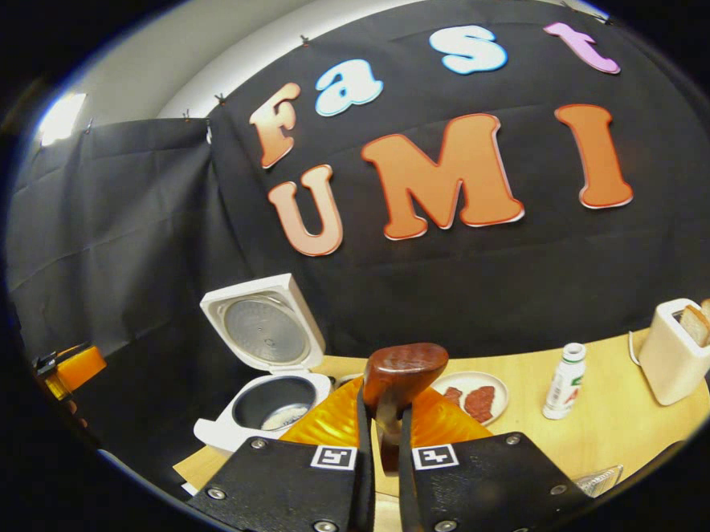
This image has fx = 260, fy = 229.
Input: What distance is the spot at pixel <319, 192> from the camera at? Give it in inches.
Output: approximately 28.4 in
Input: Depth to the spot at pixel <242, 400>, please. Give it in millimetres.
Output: approximately 463 mm
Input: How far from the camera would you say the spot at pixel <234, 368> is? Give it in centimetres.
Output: approximately 97.8 cm
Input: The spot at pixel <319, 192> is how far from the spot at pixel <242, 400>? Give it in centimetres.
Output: approximately 65.3 cm
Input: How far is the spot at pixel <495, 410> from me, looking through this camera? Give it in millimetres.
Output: approximately 381 mm
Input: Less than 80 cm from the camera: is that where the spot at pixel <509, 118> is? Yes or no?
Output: yes
